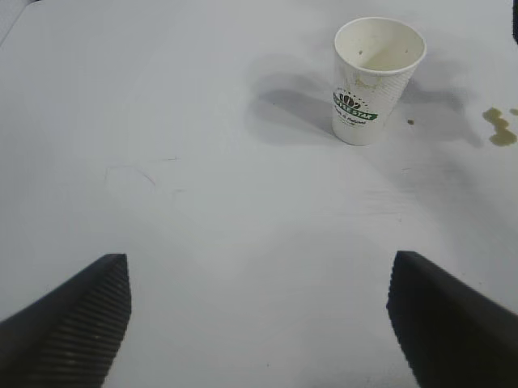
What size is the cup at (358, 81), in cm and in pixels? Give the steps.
Actual size ≈ 12.9 cm
Endpoints: (332, 126), (394, 20)
Apparent size = √((394 - 332)² + (126 - 20)²) = 123 px
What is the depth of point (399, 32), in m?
0.416
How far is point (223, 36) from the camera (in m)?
0.606
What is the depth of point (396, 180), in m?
0.456
